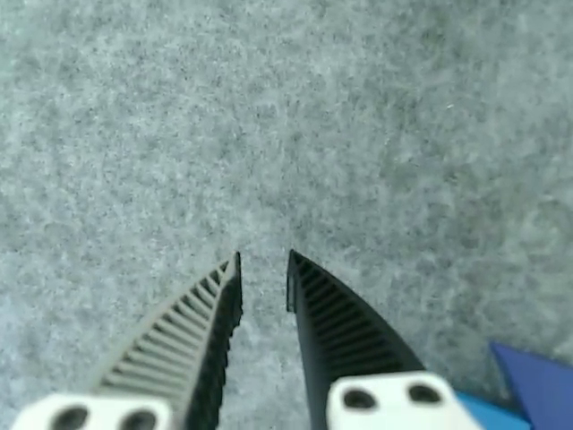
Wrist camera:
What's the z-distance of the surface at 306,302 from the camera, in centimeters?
Around 10.6 cm.
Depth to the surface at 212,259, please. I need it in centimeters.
Somewhere near 16.0 cm.
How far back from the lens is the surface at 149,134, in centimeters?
About 15.9 cm from the camera.
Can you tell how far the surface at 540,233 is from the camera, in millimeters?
Depth: 152 mm.
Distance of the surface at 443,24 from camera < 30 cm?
yes
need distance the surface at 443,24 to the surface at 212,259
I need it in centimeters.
Somewhere around 12.4 cm.
